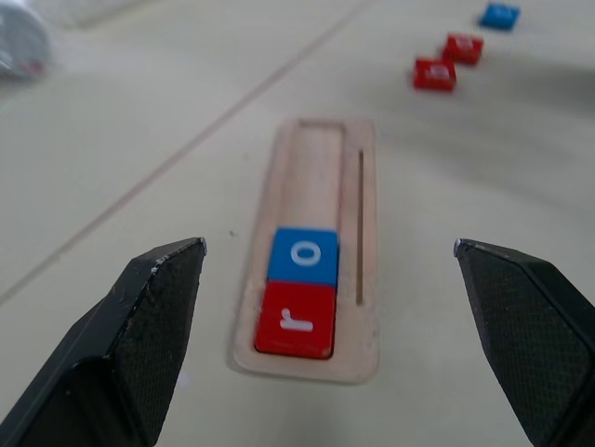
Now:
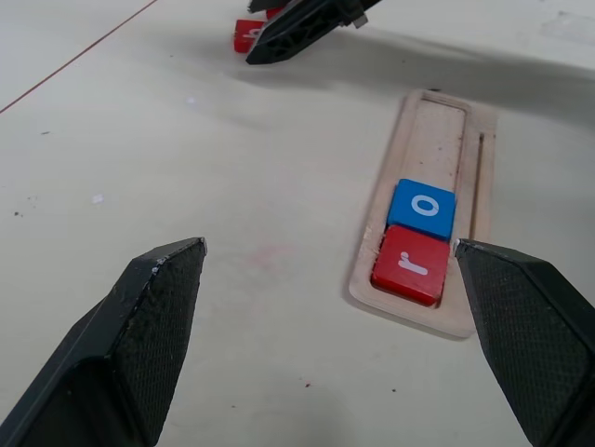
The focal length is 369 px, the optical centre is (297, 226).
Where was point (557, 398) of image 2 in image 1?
on the gripper
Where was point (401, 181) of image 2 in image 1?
moved
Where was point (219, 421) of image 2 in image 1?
out of view
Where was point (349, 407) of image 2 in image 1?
out of view
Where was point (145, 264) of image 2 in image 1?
on the gripper
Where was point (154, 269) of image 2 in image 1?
on the gripper
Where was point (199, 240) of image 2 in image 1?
on the gripper
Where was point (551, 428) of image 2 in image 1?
on the gripper
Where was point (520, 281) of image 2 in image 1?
on the gripper
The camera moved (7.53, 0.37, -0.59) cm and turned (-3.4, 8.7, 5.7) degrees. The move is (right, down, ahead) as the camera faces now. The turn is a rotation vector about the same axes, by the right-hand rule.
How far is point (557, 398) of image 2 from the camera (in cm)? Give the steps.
Match in image 1: it moves with the camera, so can't triangulate
Depth: about 6.3 cm
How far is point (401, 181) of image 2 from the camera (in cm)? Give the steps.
Match in image 1: it moved, so can't triangulate
Depth: about 19.1 cm
